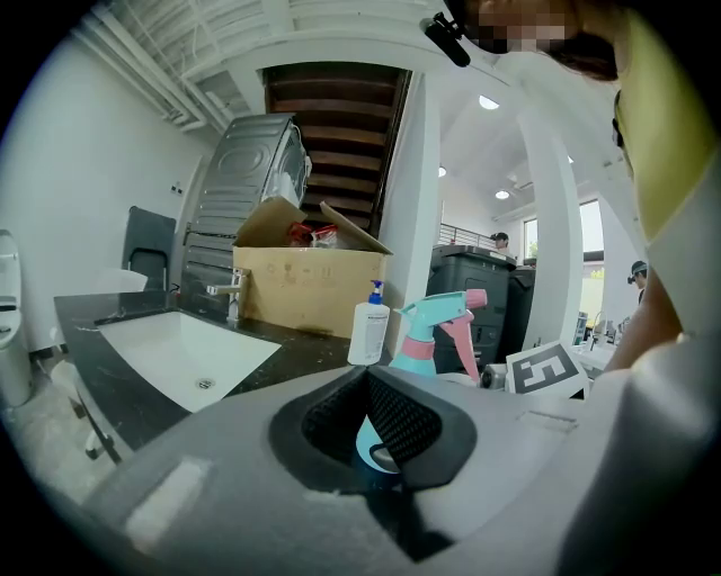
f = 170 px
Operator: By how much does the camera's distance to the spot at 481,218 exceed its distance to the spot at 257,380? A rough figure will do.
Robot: 580 centimetres
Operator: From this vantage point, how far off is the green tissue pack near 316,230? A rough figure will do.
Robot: Green tissue pack not visible
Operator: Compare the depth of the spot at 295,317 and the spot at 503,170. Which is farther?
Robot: The spot at 503,170
